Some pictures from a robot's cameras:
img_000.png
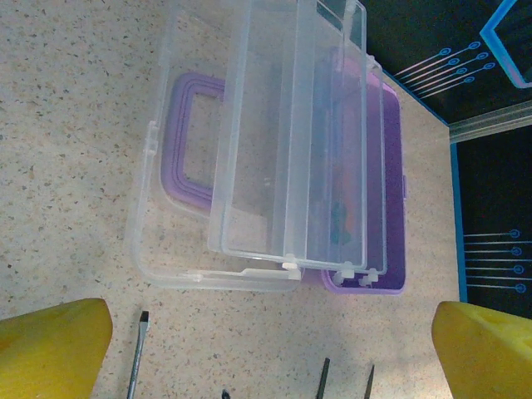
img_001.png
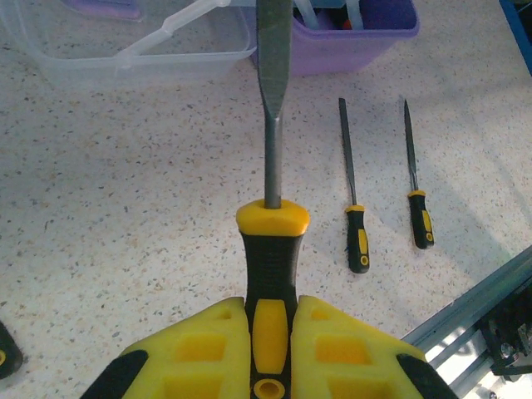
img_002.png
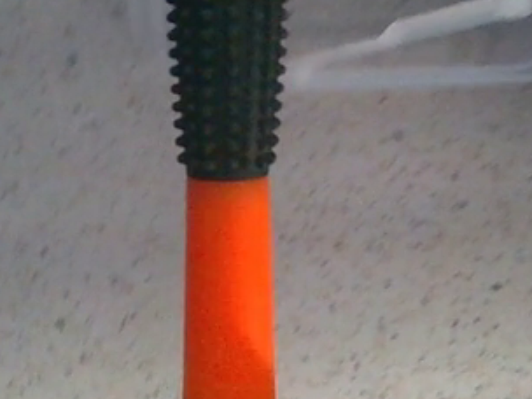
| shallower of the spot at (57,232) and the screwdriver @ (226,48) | the screwdriver @ (226,48) |
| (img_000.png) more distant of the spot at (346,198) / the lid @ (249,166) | the lid @ (249,166) |
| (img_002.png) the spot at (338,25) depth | 28 cm |
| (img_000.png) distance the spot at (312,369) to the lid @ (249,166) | 24 cm |
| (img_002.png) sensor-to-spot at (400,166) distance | 28 cm |
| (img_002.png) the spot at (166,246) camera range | 27 cm |
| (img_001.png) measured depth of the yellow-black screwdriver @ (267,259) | 7 cm |
